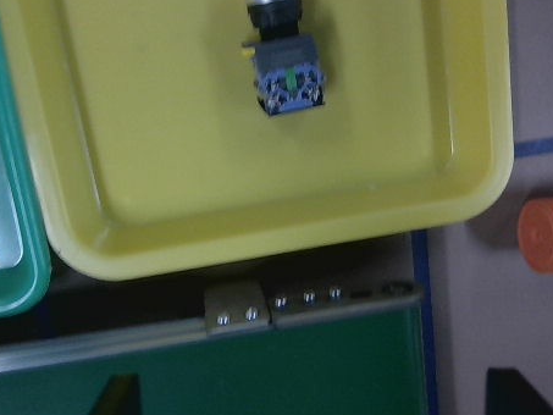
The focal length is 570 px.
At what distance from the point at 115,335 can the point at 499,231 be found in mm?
241

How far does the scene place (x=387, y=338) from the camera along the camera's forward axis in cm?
30.1

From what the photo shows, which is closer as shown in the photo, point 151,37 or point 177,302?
point 151,37

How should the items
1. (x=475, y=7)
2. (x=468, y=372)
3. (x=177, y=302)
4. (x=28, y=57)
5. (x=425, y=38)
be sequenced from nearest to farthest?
(x=28, y=57) → (x=475, y=7) → (x=425, y=38) → (x=177, y=302) → (x=468, y=372)

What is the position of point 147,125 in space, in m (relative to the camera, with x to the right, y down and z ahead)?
(-0.074, -0.047, 0.322)

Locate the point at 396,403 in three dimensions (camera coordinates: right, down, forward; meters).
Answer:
(0.064, 0.105, 0.312)

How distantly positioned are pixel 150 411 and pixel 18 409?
0.065 meters

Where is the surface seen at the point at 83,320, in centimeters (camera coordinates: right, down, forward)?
(-11.7, 6.9, 34.8)

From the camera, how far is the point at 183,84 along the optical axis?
31.8 centimetres

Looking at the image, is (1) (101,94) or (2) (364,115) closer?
(1) (101,94)

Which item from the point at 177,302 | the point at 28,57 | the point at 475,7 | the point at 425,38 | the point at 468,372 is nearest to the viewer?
the point at 28,57

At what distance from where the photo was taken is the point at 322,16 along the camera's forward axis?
12.51 inches

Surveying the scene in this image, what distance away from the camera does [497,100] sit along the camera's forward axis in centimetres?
31.2

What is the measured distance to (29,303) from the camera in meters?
0.310

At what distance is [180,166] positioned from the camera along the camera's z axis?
33.0 cm

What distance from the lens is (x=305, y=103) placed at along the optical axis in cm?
30.0

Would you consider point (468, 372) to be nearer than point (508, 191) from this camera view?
No

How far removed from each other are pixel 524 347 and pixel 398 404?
5.02 inches

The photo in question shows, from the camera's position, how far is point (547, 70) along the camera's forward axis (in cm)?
34.1

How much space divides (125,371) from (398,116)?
207 mm

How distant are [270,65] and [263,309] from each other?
128mm

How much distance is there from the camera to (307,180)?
13.41 inches

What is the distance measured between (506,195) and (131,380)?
0.286 metres
